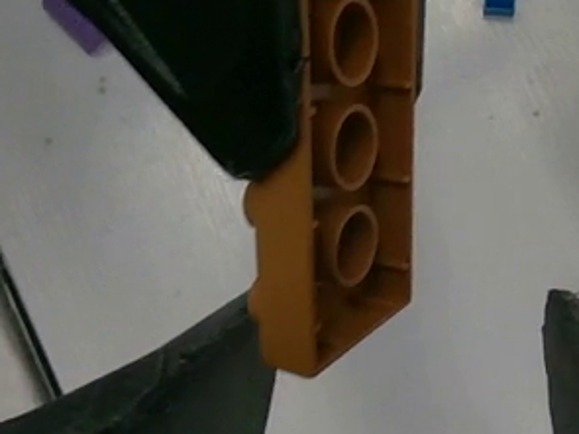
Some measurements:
the surface at (379,309) distance from lens: 131 millimetres
nearest pick (the surface at (381,381), the surface at (273,152)): The surface at (273,152)
the surface at (212,83) distance to camera: 104 millimetres
the surface at (456,69) range from camera: 380 millimetres
depth at the surface at (475,179): 377 millimetres
